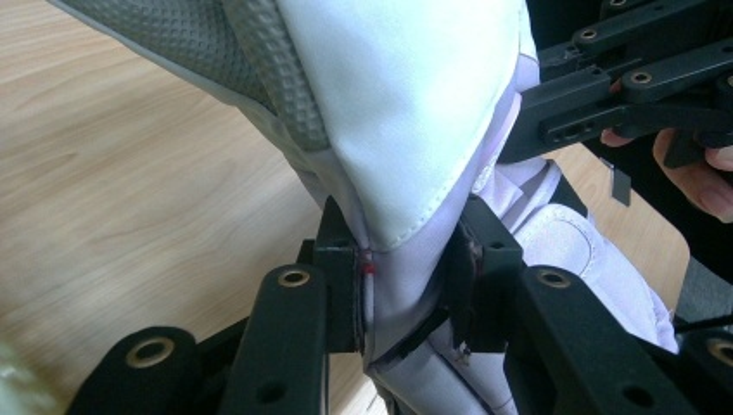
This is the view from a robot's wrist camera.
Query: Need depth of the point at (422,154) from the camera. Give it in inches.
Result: Roughly 2.9 inches from the viewpoint.
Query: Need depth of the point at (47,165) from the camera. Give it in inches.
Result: Roughly 9.0 inches from the viewpoint.
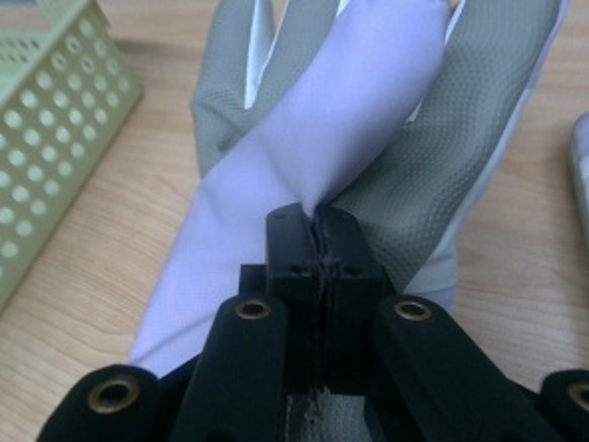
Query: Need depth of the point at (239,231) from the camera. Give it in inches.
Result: Roughly 4.7 inches from the viewpoint.
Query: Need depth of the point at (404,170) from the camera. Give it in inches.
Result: Roughly 4.9 inches from the viewpoint.
